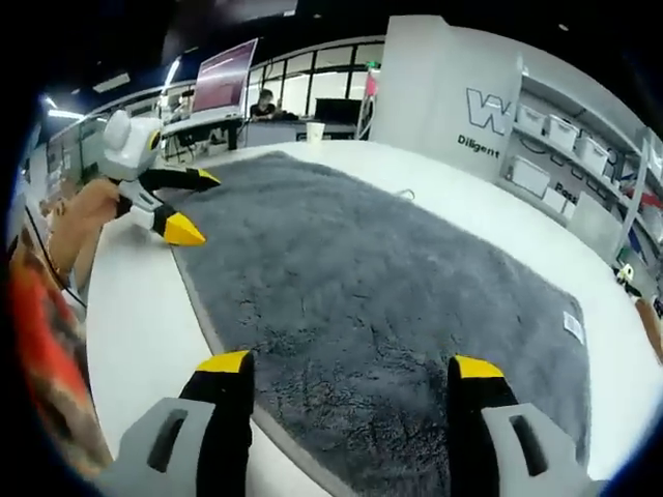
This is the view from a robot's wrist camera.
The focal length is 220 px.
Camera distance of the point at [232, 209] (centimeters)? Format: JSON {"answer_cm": 25.7}
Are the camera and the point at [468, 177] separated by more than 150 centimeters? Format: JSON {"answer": false}
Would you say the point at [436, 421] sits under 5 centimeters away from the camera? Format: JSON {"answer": false}
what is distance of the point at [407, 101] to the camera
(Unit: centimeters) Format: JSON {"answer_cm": 214.6}
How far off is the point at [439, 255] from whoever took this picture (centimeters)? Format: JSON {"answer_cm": 22.9}
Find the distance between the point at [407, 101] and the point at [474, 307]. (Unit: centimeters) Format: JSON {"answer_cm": 288.3}
